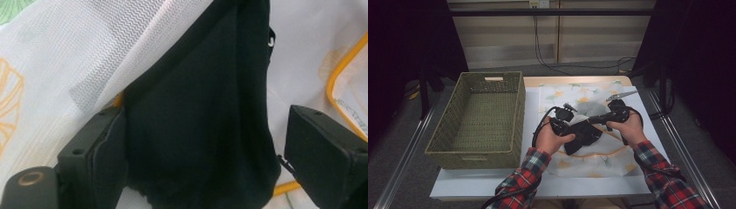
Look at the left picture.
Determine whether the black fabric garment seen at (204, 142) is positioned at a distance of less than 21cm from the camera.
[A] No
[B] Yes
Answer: B
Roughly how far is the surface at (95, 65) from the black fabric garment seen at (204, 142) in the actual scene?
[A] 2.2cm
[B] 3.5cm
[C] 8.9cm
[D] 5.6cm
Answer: D
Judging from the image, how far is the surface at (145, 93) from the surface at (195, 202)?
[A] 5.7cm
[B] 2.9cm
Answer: A
